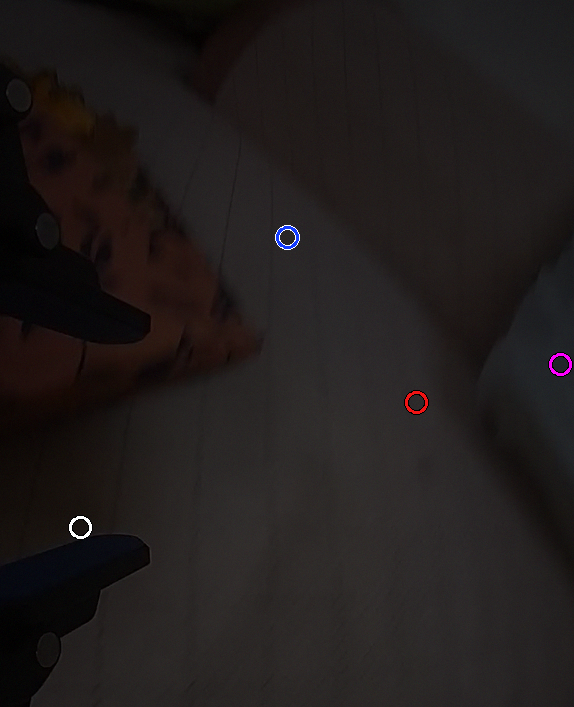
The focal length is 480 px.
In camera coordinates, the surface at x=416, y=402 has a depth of 308 mm.
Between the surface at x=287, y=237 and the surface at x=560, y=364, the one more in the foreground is the surface at x=560, y=364.
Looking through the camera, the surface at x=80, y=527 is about 158 mm away.
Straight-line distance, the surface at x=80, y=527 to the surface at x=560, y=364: 261 mm.
